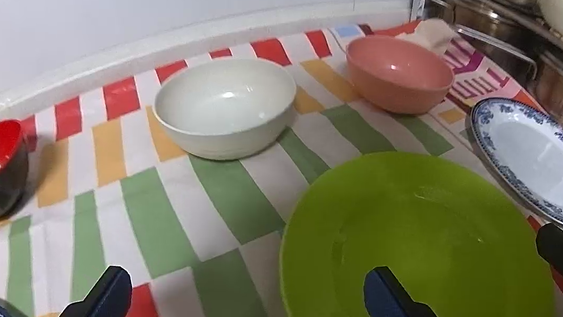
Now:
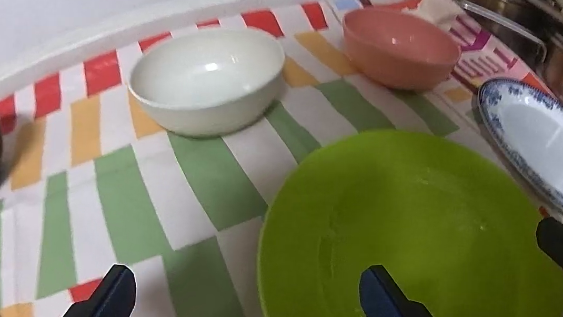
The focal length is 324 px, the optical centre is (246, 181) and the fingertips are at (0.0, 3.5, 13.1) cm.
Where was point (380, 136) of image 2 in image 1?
[382, 157]
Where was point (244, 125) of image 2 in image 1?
[259, 150]
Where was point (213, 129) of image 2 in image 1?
[231, 153]
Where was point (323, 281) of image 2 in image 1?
[335, 287]
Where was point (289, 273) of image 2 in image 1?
[307, 278]
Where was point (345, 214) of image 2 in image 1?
[354, 228]
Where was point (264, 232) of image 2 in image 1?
[283, 246]
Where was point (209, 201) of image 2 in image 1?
[231, 218]
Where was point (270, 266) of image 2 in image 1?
[290, 273]
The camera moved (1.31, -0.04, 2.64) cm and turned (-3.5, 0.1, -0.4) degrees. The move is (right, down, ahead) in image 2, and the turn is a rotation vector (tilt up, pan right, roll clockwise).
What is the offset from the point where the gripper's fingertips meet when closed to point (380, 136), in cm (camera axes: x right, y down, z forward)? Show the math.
In image 1: (382, 157)
Lens distortion: small
With the camera's turn undone = (382, 157) rotated by (3.5, -0.1, 0.4) degrees = (382, 138)
Shift in x = 382 - 380 = 2 px, too small to triangulate
Depth by eye ≈ 21.7 cm
Right of the camera ≈ 9.6 cm
Down from the camera ≈ -3.3 cm
From the fingertips = (right, down, depth) - fingertips = (9.6, -3.3, 21.7) - (0.0, 3.5, 13.1) = (9.6, -6.8, 8.6) cm
Would closing now pinch that exact spot? no
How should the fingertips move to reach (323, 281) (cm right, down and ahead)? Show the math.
In image 1: (335, 287)
Lens distortion: too large to triangulate
Depth by eye ≈ 16.0 cm
Right of the camera ≈ 4.0 cm
Down from the camera ≈ 5.2 cm
From the fingertips = (right, down, depth) - fingertips = (4.0, 5.2, 16.0) - (0.0, 3.5, 13.1) = (4.0, 1.7, 2.9) cm
Would closing now pinch that exact spot? no
